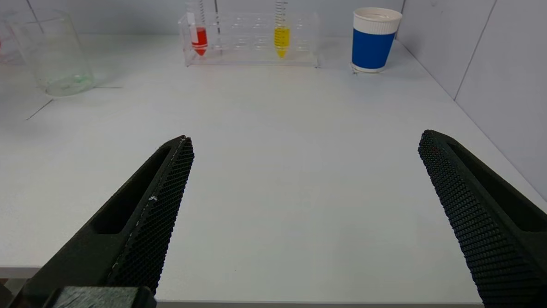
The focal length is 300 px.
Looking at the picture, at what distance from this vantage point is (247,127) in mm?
388

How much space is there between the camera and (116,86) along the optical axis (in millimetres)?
482

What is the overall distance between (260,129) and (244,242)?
169 mm

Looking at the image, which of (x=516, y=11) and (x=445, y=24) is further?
(x=445, y=24)

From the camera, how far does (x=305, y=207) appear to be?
282 millimetres

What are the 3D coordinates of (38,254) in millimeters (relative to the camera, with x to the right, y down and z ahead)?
(-189, 81, 246)

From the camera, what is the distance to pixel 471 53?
405mm

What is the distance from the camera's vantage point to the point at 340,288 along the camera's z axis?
219 mm

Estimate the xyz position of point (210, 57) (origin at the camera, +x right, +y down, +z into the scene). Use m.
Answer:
(-0.114, -0.173, 0.546)

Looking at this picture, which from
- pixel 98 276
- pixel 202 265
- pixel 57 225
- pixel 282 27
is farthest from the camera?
pixel 282 27

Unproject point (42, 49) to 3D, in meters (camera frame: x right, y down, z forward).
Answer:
(-0.312, -0.141, 0.412)

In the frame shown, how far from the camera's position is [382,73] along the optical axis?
20.42 inches

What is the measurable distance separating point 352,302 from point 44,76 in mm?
496

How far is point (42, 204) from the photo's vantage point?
0.289m

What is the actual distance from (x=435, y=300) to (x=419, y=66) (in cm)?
45.1

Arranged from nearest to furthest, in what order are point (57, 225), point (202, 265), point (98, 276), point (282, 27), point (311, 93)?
point (98, 276)
point (202, 265)
point (57, 225)
point (311, 93)
point (282, 27)

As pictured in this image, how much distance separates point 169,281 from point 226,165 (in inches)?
5.39

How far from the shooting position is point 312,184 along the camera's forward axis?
306 mm

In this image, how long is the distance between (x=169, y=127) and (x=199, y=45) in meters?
0.212

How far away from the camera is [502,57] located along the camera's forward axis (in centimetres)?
34.7

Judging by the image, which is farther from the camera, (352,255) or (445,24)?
(445,24)

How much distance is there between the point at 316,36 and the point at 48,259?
0.491 meters

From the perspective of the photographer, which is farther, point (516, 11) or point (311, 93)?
point (311, 93)
